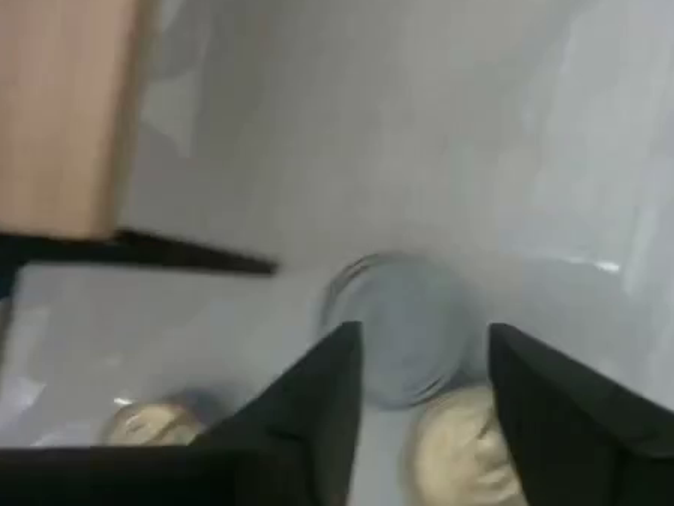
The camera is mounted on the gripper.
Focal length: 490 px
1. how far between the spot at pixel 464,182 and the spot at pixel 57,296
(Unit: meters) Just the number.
0.328
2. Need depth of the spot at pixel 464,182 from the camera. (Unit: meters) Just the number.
0.284
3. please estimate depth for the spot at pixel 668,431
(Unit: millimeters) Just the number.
59
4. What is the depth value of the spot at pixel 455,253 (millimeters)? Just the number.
284
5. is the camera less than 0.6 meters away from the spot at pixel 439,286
yes
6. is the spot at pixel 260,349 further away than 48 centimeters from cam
no
